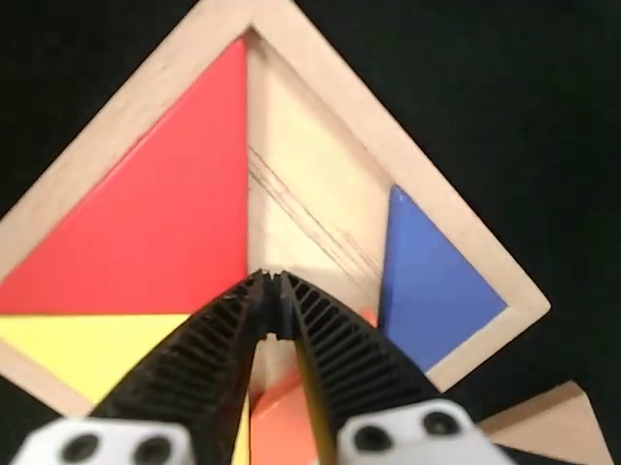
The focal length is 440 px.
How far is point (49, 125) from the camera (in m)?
0.112
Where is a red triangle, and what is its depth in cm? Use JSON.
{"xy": [147, 214], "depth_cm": 11.6}
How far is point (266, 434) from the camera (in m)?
0.137
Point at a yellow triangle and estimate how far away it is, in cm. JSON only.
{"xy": [88, 343], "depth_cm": 12.4}
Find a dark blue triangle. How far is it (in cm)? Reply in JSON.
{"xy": [432, 281], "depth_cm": 12.6}
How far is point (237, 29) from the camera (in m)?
0.105
